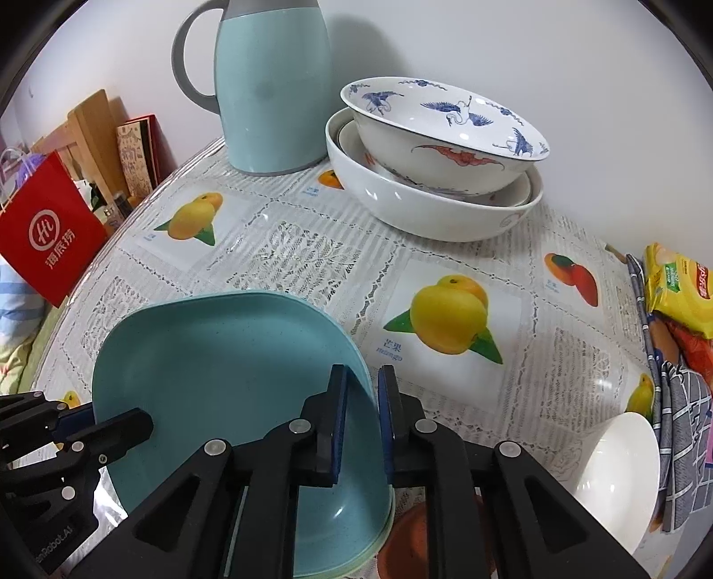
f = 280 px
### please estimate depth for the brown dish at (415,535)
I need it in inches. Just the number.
4.3

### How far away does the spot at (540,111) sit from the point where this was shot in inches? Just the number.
8.1

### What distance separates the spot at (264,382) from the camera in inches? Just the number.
5.0

